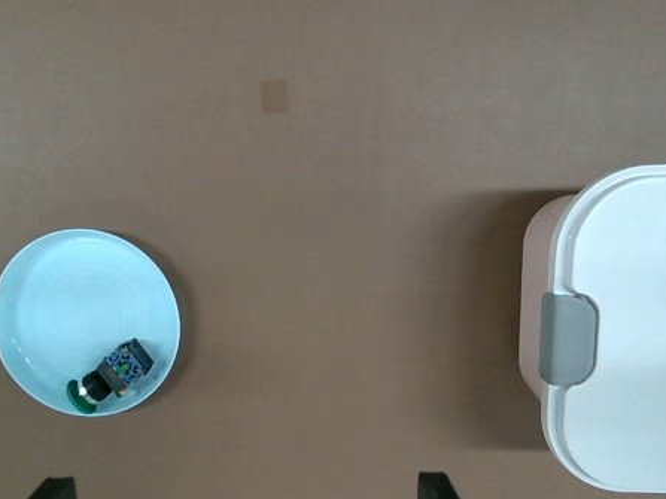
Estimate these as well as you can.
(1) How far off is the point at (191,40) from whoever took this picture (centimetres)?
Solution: Approx. 52.7 cm
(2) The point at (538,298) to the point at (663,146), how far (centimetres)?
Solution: Approx. 22.0 cm
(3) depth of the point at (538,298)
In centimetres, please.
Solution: Approx. 45.0 cm
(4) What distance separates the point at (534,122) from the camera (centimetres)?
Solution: Approx. 54.5 cm
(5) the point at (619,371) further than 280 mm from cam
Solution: Yes
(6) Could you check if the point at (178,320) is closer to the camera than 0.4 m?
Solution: No
